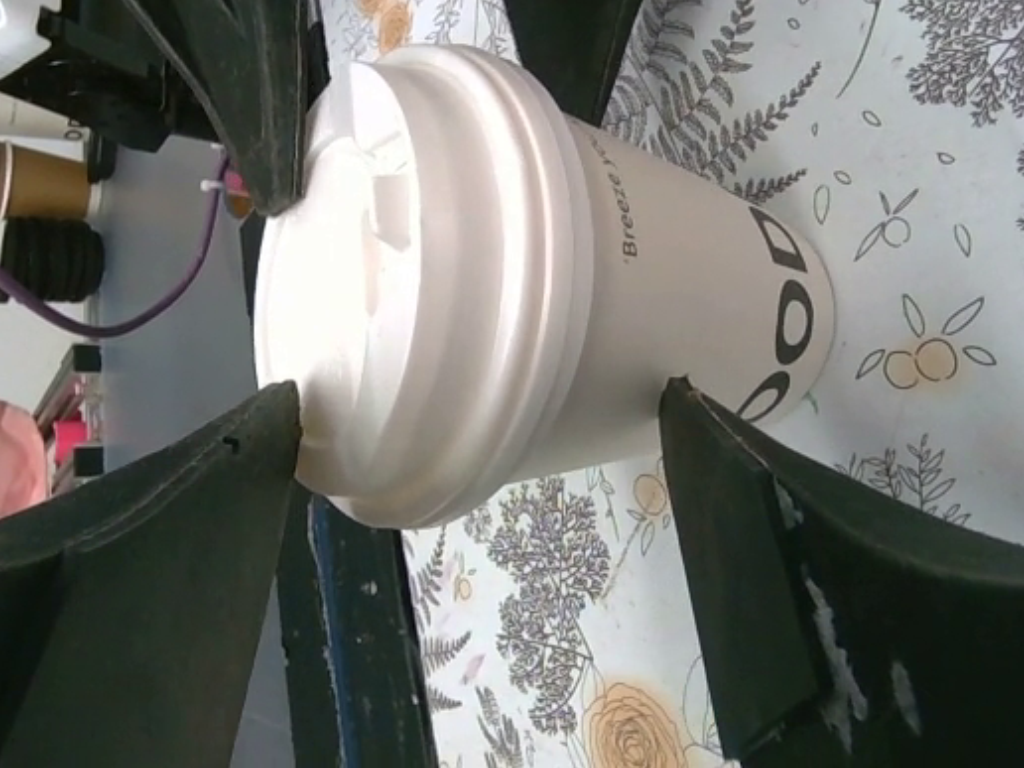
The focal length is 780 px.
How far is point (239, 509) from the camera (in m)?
0.114
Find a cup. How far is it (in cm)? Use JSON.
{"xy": [485, 292], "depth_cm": 11.7}
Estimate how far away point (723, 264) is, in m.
0.160
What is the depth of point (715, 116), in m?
0.228
